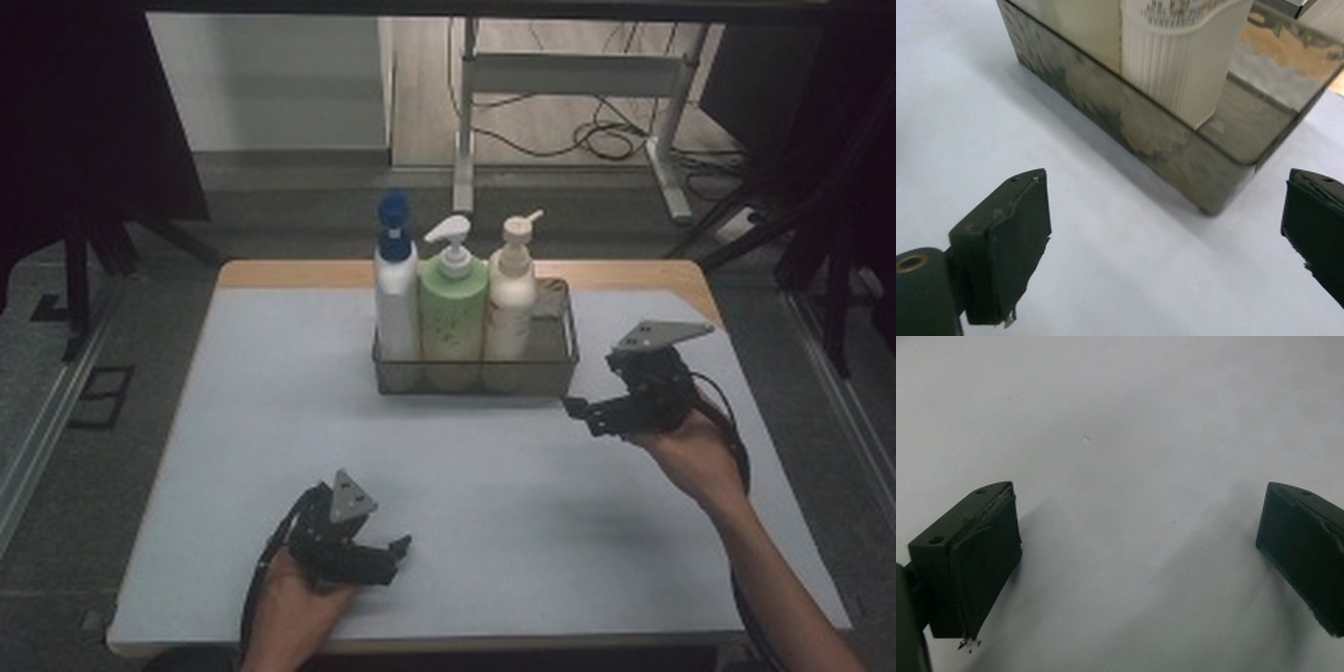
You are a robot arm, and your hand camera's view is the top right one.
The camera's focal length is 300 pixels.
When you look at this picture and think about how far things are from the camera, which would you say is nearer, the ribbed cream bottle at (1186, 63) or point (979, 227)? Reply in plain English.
Of the ribbed cream bottle at (1186, 63) and point (979, 227), the shallower in depth is point (979, 227).
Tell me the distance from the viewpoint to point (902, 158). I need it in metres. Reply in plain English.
Point (902, 158) appears at a camera distance of 0.261 m.
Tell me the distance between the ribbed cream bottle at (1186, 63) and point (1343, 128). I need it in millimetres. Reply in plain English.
The direct distance between the ribbed cream bottle at (1186, 63) and point (1343, 128) works out to 196 mm.
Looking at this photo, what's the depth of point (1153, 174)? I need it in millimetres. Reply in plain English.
The distance between the lens and point (1153, 174) is 249 mm.
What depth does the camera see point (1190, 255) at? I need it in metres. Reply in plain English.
Point (1190, 255) appears at a camera distance of 0.214 m.
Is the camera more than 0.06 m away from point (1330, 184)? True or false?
True.
